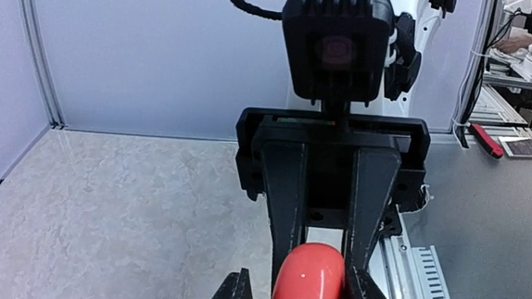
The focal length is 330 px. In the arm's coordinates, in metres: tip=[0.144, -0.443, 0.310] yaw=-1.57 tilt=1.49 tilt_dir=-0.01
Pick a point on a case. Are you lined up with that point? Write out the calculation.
Case: at (306, 293)
Spot straight below the gripper: (296, 284)
Error right in the picture ≈ 0.002 m
Error up in the picture ≈ -0.009 m
Picture right, in the arm's axes = (cos(yaw), sin(yaw)) = (cos(-1.57), sin(-1.57)) = (0.001, -1.000)
Picture up, in the arm's axes = (-sin(yaw), cos(yaw)) = (1.000, 0.001)
Move = error right · picture right + error up · picture up = 0.002 · (0.001, -1.000) + (-0.009) · (1.000, 0.001) = (-0.009, -0.002) m
Goal = tip + move = (0.144, -0.443) + (-0.009, -0.002) = (0.135, -0.445) m
Distance to move = √((-0.009)² + (-0.002)²) = 0.009 m
Lined up (within 0.02 m)? 0.009 < 0.02, so yes
